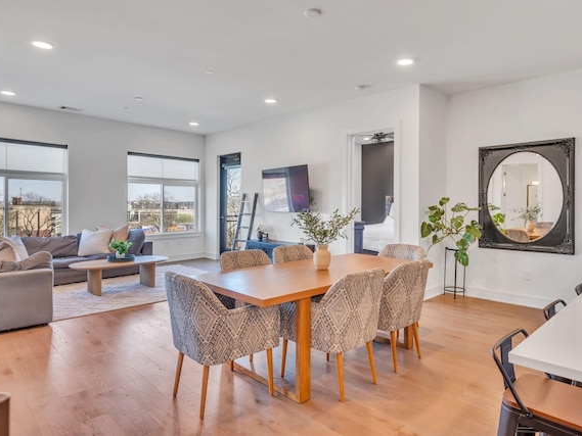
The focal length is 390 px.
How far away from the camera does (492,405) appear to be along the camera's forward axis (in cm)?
240

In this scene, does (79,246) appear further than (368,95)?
Yes

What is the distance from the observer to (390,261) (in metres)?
3.55

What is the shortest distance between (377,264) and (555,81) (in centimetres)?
330

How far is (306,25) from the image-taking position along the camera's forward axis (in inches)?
131

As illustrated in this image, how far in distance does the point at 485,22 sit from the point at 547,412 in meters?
3.08

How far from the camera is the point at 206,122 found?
734 cm

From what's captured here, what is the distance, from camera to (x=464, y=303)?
4.88 metres

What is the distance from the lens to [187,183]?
8612 millimetres

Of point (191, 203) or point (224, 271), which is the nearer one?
point (224, 271)

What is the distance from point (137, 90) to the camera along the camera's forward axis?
17.5 ft

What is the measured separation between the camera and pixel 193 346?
226 cm

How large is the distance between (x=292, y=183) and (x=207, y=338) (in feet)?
14.6

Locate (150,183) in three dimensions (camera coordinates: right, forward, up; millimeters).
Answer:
(-2904, 8052, 722)

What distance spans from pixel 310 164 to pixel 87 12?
379 centimetres

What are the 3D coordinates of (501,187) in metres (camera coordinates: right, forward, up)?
(2.75, 4.98, 0.40)

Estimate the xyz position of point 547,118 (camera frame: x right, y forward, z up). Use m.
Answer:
(3.07, 4.56, 1.19)

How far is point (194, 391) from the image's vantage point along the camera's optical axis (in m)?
2.61

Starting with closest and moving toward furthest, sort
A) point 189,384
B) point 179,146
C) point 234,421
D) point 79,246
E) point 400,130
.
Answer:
1. point 234,421
2. point 189,384
3. point 400,130
4. point 79,246
5. point 179,146

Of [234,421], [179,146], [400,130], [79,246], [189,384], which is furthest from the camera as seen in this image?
[179,146]

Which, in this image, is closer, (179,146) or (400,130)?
(400,130)

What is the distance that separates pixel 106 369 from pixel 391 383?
2.14m

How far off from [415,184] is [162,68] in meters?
3.37
